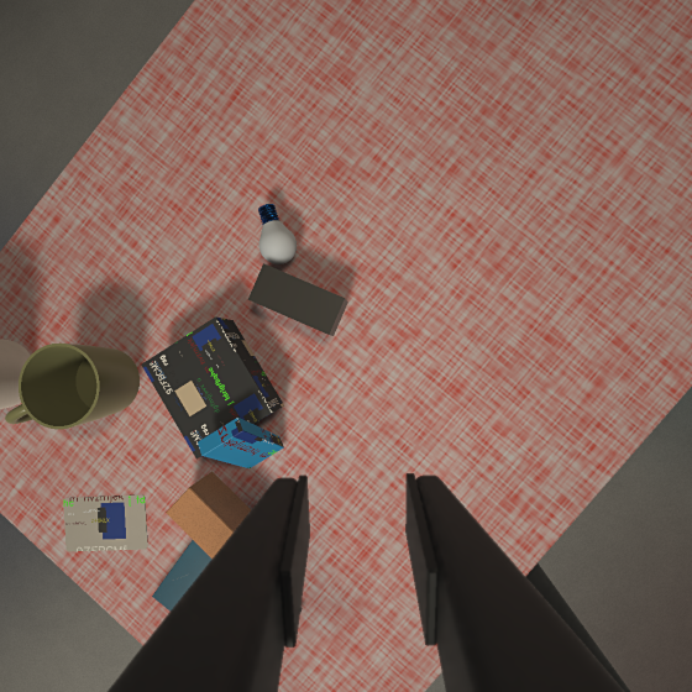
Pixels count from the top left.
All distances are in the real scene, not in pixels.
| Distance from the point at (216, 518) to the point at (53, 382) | 20.3 cm |
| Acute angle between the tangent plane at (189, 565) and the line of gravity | 90° |
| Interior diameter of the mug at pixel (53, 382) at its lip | 6.9 cm |
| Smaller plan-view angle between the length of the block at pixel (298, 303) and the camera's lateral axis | 23° |
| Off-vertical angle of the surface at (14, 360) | 4° |
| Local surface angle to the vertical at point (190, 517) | 90° |
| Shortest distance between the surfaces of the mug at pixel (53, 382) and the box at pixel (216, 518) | 10.3 cm |
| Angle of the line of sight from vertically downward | 5° |
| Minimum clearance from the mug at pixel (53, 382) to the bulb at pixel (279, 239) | 16.8 cm |
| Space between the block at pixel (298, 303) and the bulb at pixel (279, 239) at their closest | 0.5 cm |
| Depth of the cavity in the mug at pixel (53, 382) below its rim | 6.6 cm |
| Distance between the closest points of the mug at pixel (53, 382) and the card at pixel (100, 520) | 8.2 cm |
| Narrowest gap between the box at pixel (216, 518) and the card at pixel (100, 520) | 4.8 cm |
